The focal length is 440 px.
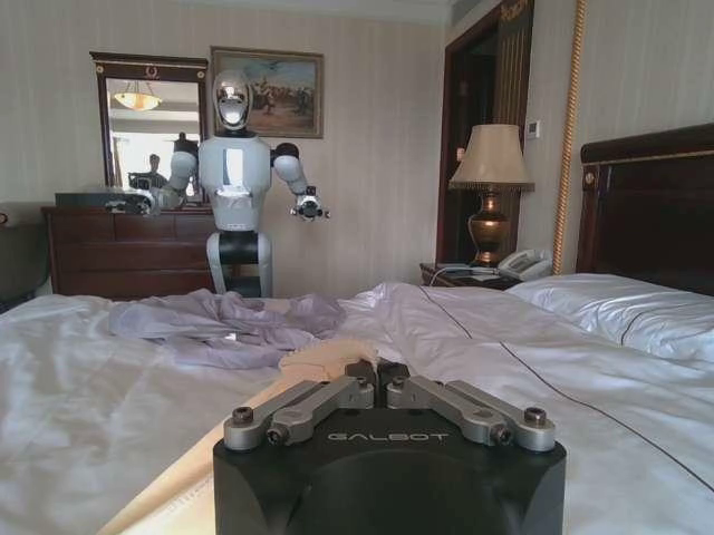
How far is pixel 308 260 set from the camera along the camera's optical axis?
350.2cm

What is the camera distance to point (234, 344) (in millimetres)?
934

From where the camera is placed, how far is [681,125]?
1.469m

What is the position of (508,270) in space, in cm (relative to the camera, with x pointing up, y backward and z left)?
(-0.2, -202.6, -72.6)

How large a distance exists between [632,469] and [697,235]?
48.82 inches

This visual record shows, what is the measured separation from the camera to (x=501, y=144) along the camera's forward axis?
2154 millimetres

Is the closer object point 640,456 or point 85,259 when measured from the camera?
point 640,456

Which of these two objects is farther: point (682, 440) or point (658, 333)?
point (658, 333)

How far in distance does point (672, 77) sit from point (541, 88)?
2.563 ft

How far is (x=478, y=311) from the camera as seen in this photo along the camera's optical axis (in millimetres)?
1193

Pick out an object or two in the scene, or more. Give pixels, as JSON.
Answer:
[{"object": "cream fabric", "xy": [325, 359]}]

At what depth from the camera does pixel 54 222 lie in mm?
2641

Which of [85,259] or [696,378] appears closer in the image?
[696,378]

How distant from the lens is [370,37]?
3.307m

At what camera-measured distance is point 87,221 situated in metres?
2.685

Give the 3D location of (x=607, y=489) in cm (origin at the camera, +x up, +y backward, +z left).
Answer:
(-23.3, -45.6, -27.0)

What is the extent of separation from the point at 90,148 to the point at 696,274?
350.0 cm

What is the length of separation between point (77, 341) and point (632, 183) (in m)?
1.863
